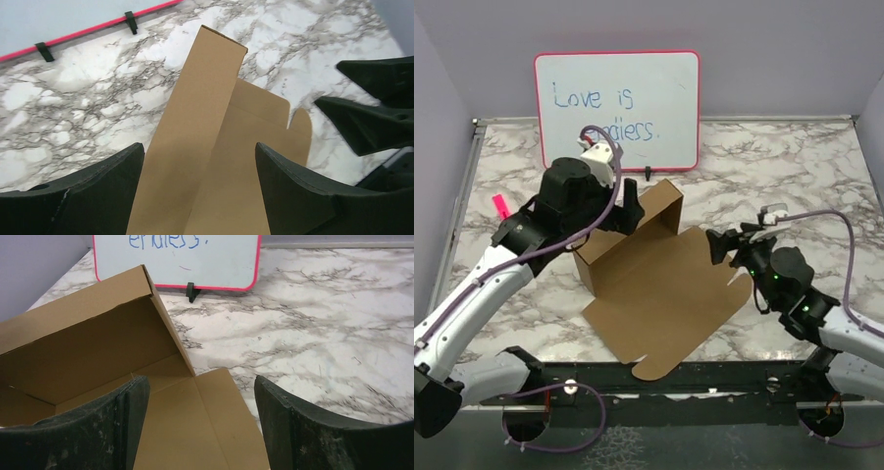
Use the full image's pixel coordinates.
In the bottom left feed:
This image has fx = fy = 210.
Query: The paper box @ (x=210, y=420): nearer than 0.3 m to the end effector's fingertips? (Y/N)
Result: Y.
